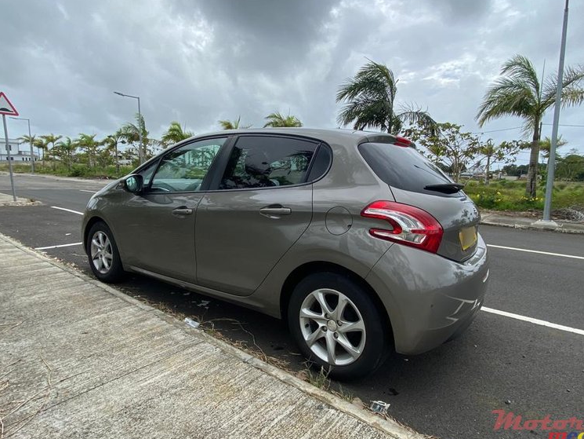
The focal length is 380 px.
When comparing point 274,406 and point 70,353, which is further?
point 70,353

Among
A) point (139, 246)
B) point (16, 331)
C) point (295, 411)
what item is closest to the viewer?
point (295, 411)

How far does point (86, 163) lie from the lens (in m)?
45.8

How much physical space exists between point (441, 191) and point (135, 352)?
2.39 metres

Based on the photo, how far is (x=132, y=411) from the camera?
6.87 feet

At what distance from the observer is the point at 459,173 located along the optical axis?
16209mm

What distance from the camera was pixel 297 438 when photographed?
6.25 ft

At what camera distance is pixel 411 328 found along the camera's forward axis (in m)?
2.23

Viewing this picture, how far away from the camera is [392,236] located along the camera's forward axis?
226 cm

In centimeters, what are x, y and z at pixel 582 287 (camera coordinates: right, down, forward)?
(361, 84, 473)

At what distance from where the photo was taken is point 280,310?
280cm

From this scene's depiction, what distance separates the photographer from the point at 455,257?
2396 millimetres

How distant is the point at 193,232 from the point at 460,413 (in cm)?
232

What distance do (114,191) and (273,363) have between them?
8.47 ft

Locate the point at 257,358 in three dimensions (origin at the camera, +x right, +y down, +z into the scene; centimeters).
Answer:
(-23, 94, 262)

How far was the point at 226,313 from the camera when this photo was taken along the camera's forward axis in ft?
12.0

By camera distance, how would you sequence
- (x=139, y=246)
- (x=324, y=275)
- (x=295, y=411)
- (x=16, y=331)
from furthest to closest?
(x=139, y=246), (x=16, y=331), (x=324, y=275), (x=295, y=411)

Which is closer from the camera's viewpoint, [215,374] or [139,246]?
[215,374]

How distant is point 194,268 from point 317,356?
1331 mm

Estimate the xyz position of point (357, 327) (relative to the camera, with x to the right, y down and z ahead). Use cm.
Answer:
(40, 66, 236)

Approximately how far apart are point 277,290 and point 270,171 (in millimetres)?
891

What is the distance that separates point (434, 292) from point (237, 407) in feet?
4.20

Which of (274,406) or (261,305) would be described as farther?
(261,305)
